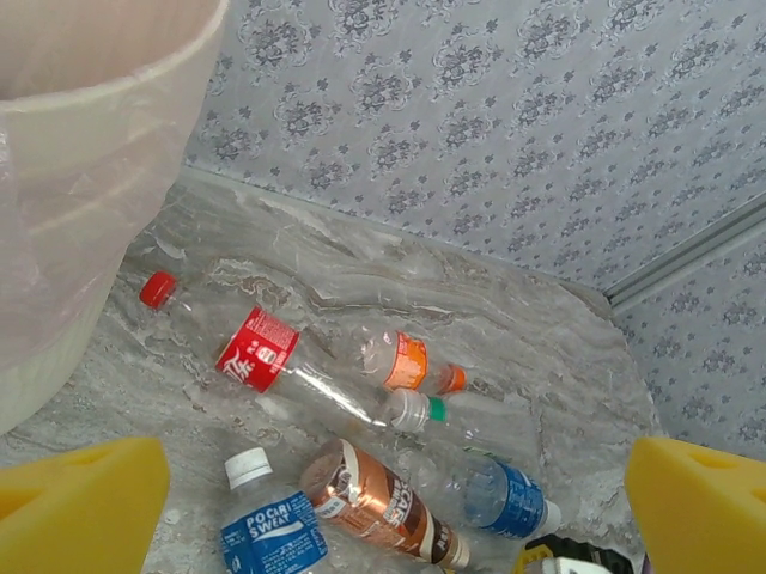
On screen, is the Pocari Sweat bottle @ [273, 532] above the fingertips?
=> No.
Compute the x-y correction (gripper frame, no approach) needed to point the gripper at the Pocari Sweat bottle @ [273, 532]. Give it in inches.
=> Left: 3.1 inches, then down: 8.2 inches.
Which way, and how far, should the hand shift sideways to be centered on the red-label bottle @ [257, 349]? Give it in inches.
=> Left: 4.3 inches.
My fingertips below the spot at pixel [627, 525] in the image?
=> No.
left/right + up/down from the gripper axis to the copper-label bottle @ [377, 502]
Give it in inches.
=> Left: 0.5 inches, then down: 9.2 inches.
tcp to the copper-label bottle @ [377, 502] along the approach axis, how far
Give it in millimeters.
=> 186 millimeters.
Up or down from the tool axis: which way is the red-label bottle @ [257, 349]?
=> Down.
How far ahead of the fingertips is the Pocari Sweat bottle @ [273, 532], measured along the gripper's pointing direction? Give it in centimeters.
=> 13.9 centimeters.
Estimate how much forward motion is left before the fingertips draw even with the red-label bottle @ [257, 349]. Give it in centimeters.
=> 24.9 centimeters.
